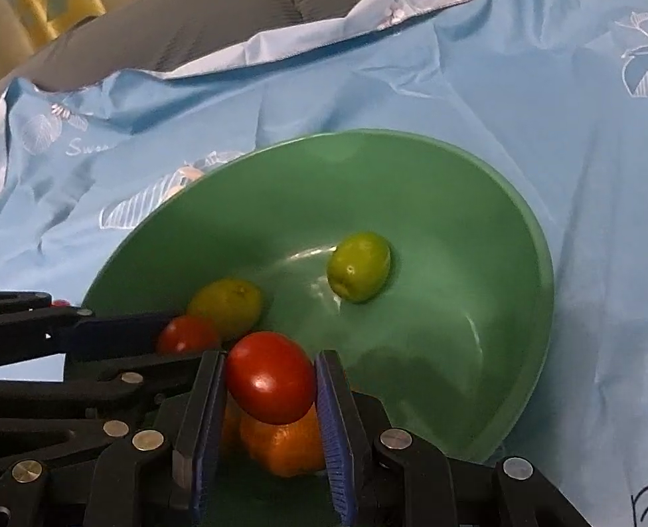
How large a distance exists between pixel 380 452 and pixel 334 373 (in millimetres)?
32

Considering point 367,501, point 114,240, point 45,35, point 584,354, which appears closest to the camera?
point 367,501

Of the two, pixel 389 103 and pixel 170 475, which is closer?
pixel 170 475

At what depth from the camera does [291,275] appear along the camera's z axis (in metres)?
0.249

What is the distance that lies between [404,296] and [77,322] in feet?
0.531

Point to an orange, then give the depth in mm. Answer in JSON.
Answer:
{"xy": [283, 443], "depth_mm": 147}

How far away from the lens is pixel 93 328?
0.143m

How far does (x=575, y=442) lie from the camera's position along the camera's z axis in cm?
14.5

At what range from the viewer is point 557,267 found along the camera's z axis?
211 millimetres

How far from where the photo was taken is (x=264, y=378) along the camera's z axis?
10.6 cm

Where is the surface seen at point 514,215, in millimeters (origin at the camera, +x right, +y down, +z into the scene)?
(73, -18, 144)

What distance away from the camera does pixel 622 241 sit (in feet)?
0.690

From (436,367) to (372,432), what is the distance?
10.9cm

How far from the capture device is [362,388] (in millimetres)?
192

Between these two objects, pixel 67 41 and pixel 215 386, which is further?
pixel 67 41

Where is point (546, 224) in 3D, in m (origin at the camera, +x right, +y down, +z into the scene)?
(0.143, -0.024, 0.233)

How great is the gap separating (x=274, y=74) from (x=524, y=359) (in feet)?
1.746

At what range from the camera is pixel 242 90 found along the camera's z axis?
1.742 ft
